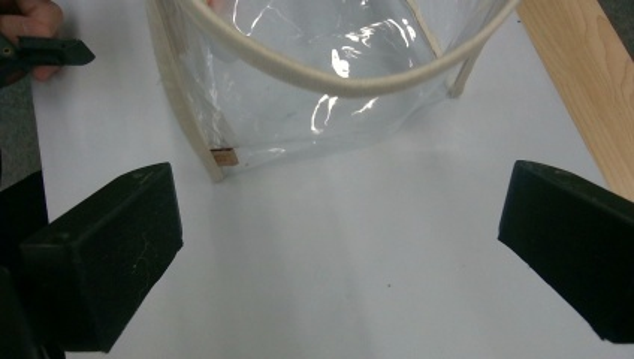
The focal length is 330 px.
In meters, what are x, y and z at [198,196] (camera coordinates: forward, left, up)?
(0.303, 0.110, -0.016)

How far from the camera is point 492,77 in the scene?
1.022 ft

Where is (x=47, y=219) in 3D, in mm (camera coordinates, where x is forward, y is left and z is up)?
(408, 341, -51)

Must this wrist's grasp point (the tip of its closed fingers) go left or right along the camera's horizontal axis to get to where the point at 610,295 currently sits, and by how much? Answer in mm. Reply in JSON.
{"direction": "right", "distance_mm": 49}

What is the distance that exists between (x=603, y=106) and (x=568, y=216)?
34.3cm

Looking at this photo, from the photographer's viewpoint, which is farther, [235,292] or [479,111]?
[479,111]

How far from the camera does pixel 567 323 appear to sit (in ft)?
0.875

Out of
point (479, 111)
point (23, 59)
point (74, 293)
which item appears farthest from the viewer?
point (479, 111)

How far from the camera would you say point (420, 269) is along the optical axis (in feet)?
0.922

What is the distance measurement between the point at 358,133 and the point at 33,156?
1178 millimetres

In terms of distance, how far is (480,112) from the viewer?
0.306 meters

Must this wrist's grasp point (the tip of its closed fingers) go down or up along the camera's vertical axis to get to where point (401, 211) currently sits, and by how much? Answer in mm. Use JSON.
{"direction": "down", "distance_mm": 23}

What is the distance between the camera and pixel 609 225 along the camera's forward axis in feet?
0.204

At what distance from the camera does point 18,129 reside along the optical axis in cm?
103.9

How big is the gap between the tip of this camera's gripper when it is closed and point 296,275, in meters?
0.191

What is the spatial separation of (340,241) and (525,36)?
0.887 ft

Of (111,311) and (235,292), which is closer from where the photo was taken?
(111,311)

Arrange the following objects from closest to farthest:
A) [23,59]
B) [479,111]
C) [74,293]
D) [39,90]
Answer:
[74,293] → [23,59] → [479,111] → [39,90]

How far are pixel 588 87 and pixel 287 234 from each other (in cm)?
33.0

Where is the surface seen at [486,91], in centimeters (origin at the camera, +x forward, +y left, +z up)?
(30.9, -16.3, 8.3)

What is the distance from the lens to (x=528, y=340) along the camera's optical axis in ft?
0.871

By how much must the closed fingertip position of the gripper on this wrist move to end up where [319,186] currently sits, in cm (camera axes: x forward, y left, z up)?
(18.8, 0.6, 0.0)

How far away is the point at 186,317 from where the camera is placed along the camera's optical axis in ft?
0.925

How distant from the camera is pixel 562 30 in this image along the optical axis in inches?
13.23

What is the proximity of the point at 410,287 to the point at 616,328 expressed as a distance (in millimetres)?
226

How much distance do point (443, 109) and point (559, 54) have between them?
14.5 cm
